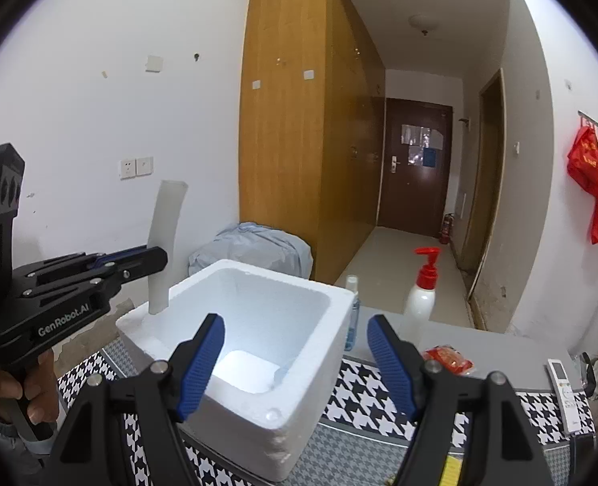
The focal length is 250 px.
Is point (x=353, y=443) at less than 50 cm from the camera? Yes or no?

yes

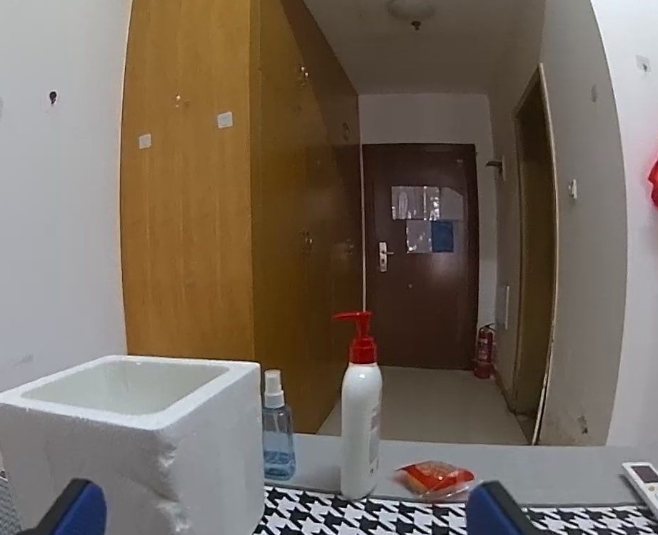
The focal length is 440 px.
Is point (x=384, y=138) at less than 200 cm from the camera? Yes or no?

no

